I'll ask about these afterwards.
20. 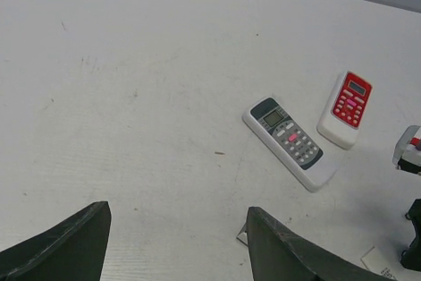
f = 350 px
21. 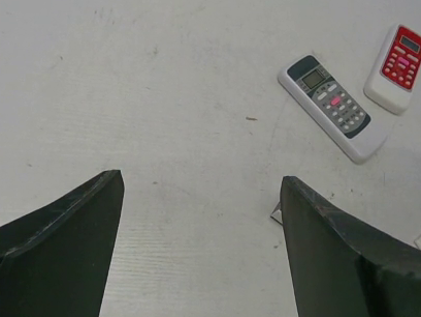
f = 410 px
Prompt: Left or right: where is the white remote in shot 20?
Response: Right

